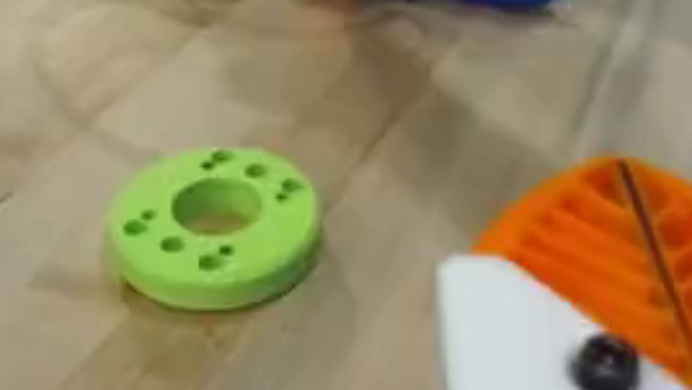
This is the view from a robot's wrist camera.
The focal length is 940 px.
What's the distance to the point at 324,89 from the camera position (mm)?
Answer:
The point at 324,89 is at a depth of 512 mm.
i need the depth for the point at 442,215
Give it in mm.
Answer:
Relative to the camera, the point at 442,215 sits at a depth of 434 mm.
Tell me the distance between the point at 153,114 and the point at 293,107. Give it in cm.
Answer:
The distance from the point at 153,114 to the point at 293,107 is 7.2 cm.
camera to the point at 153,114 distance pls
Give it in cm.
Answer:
Looking through the camera, the point at 153,114 is about 49.0 cm away.
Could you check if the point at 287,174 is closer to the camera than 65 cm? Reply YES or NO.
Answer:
YES
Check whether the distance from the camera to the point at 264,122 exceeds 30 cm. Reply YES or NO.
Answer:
YES
